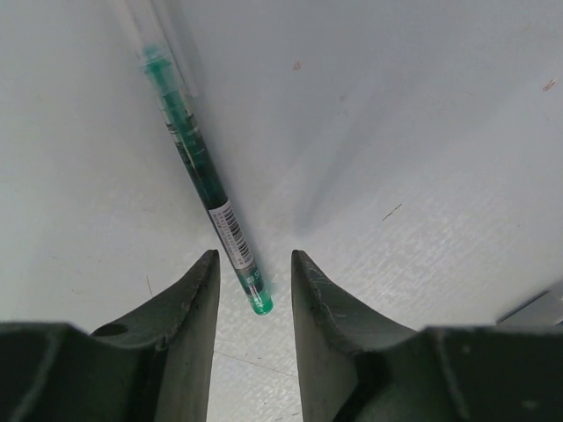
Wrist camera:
At what distance from the camera does the spot at (403,83) appear in mm? Just the number. 128
Camera distance of the spot at (239,18) in mm? Just the number. 115
depth from camera for the spot at (303,292)
Measure in mm. Just the number. 98
The spot at (249,263) and the spot at (147,54): which of them is farther from the lens? spot at (249,263)
If I'm looking through this camera, how far away is the spot at (266,229) in mm? Just the number. 155
Need depth of the spot at (113,154) from the camera. Measure in mm. Just the number. 135
